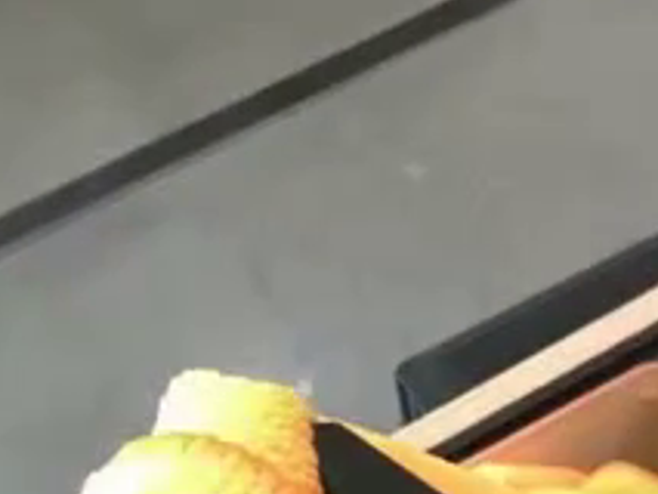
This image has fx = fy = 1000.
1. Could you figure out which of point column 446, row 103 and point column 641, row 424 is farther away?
point column 446, row 103
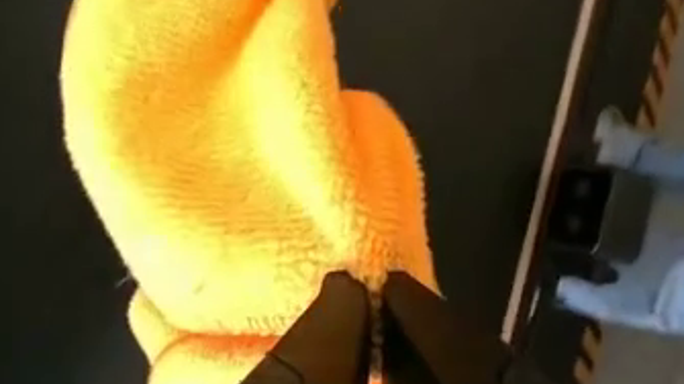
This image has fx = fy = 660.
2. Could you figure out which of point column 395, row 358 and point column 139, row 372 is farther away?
point column 139, row 372
